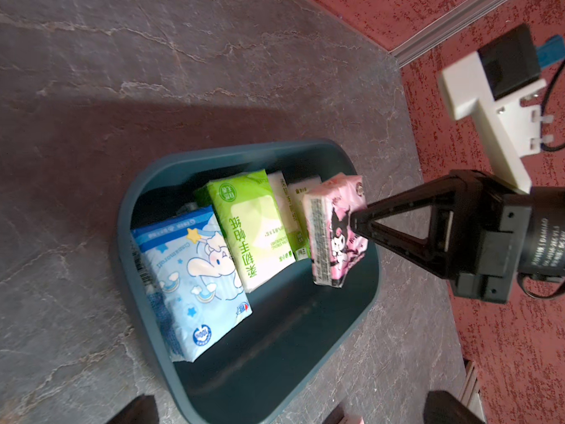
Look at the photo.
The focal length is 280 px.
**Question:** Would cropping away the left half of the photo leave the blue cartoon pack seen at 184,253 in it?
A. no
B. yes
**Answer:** A. no

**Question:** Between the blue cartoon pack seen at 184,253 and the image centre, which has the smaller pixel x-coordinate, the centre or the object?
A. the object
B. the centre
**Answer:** A. the object

